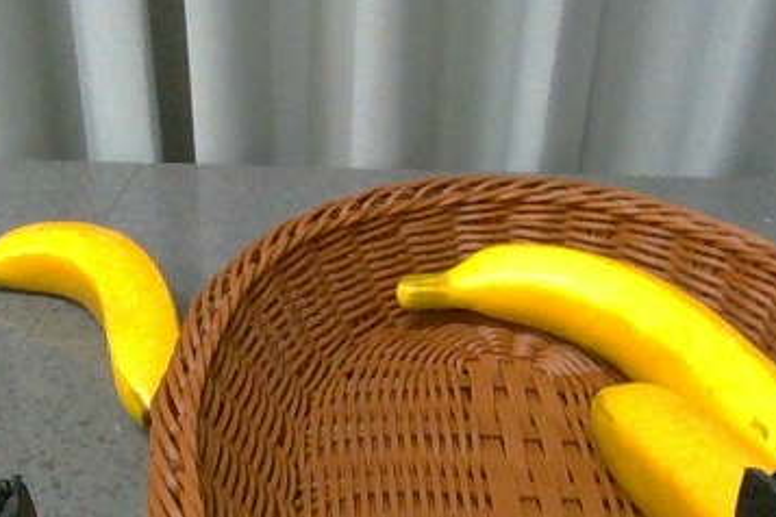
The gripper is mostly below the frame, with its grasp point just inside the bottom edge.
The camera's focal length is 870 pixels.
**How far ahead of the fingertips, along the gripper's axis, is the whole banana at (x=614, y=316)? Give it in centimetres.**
23.4

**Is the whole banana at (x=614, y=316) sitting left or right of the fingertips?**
right

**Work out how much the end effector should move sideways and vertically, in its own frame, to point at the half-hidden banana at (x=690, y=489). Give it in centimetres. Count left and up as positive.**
(-11.8, -11.8)

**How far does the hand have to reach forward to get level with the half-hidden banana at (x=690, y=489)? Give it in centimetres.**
13.0

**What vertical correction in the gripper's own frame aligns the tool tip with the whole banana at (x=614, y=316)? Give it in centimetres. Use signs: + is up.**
-11.6

